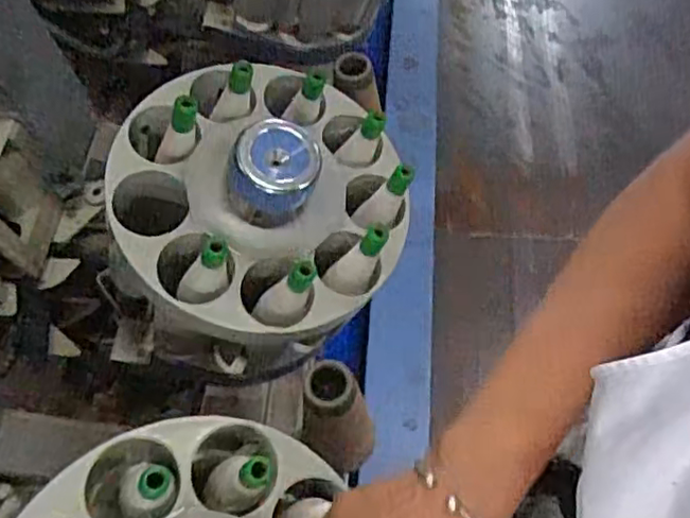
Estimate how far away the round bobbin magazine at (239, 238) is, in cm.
55.8
